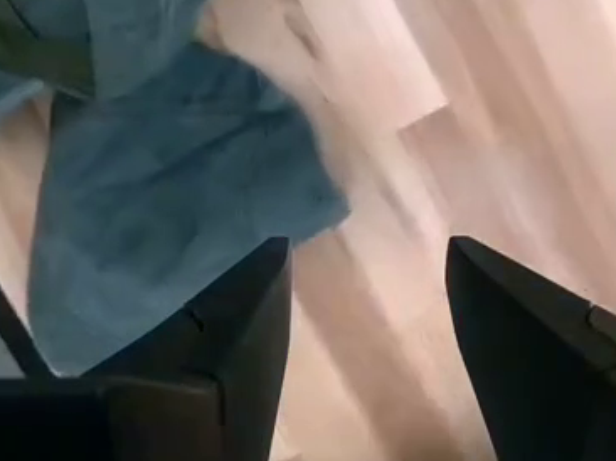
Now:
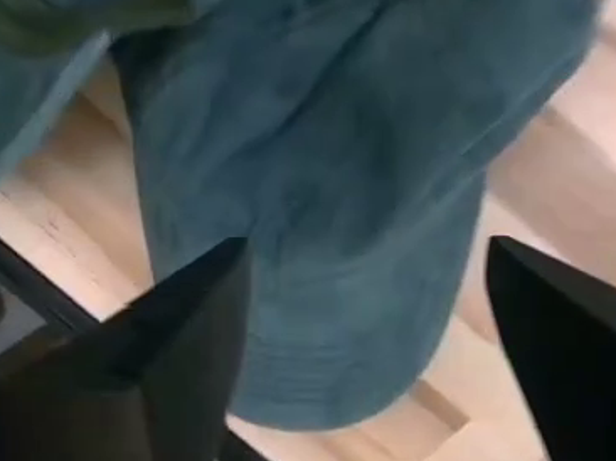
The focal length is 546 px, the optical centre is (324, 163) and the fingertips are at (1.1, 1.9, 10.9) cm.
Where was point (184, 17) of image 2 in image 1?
[90, 100]
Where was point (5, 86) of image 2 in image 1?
out of view
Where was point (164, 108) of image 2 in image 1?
[70, 137]
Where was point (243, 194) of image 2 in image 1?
[101, 216]
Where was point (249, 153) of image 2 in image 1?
[120, 190]
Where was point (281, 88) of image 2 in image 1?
[160, 151]
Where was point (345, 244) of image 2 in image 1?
[149, 277]
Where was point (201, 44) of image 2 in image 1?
[112, 104]
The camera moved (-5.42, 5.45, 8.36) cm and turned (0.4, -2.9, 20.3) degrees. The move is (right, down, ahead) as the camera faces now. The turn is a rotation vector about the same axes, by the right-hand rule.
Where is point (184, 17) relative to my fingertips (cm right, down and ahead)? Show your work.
In image 1: (90, 100)
Lens distortion: small
With the camera's turn undone = (90, 100) rotated by (-0.4, 2.9, -20.3) degrees = (115, 184)
Disparity in y = 184 - 17 = 167 px
Pixels from centre = 184 - 163 = 21 px
Depth = (focal length * move down - pixels from centre * move ahead) / disparity = (546 * 5.45 - 21 * 8.36) / 167 = (2975.7 - 175.56) / 167 = 2800.14 / 167 = 16.8 cm
Right of the camera = (x - centre x) * depth / focal length = (184 - 324) * 16.8 / 546 = -4.3 cm
Down from the camera = (y - centre y) * depth / focal length = (17 - 163) * 16.8 / 546 = -4.5 cm
Offset = (right, down, depth) - fingertips = (-4.3, -4.5, 16.8) - (1.1, 1.9, 10.9) = (-5.4, -6.4, 5.9) cm
Between the fingers? no
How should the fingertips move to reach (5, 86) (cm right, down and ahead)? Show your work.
In image 1: out of view, so can't triangulate
Depth ≈ 23.1 cm
Right of the camera = (x - centre x) * depth / focal length = (5 - 324) * 23.1 / 546 = -13.5 cm
Down from the camera = (y - centre y) * depth / focal length = (86 - 163) * 23.1 / 546 = -3.3 cm
Offset = (right, down, depth) - fingertips = (-13.5, -3.3, 23.1) - (1.1, 1.9, 10.9) = (-14.6, -5.2, 12.2) cm
Between the fingers? no
